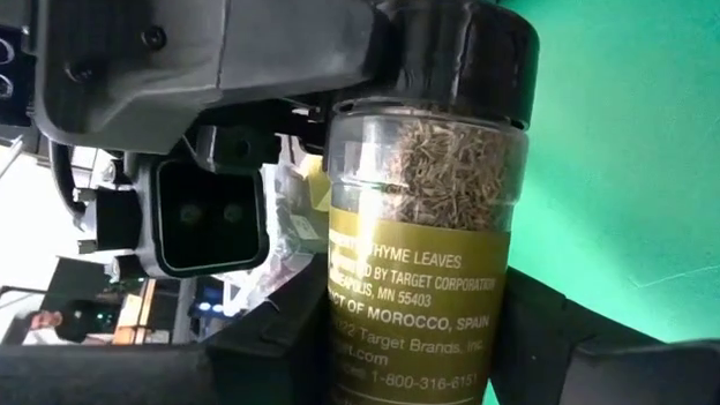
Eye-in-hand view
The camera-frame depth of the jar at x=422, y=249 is 7.0cm.
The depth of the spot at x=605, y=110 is 33.1cm.
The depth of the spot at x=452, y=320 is 7.2cm.
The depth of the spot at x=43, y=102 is 8.6cm.
